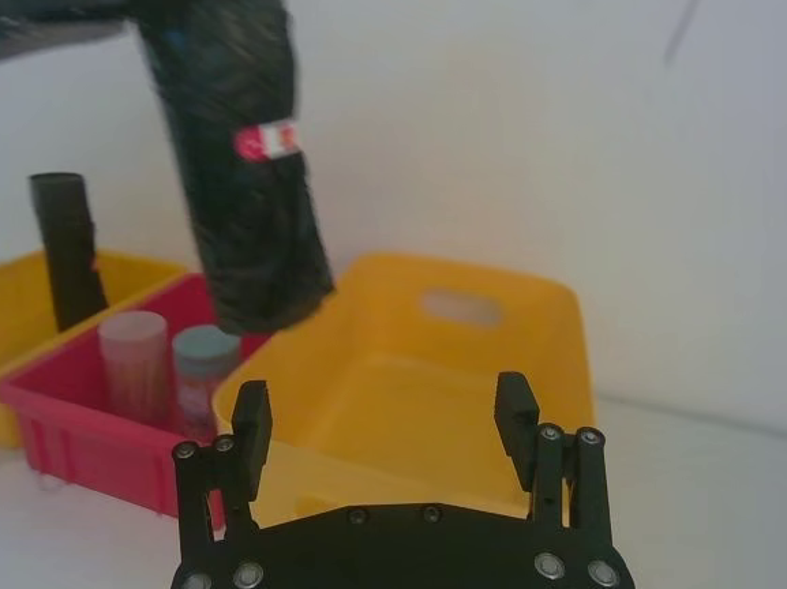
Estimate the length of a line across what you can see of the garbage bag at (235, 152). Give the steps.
Real span ~ 4.0 cm
Endpoints: (181, 168), (295, 136)
Apparent span = sqrt((295 - 181)**2 + (168 - 136)**2) = 118 px
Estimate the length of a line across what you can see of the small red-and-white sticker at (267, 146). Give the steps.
Real span ~ 1.1 cm
Endpoints: (263, 125), (270, 160)
Apparent span = sqrt((270 - 263)**2 + (160 - 125)**2) = 36 px
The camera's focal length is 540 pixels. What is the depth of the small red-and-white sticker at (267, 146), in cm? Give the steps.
Depth = focal length * real span / apparent span = 540 * 1.1 / 36 = 16.5 cm
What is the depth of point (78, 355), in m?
0.414
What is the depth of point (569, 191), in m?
0.468
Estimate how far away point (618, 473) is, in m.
0.429
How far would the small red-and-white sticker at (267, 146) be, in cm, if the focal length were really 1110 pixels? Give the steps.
Depth = focal length * real span / apparent span = 1110 * 1.1 / 36 = 33.9 cm
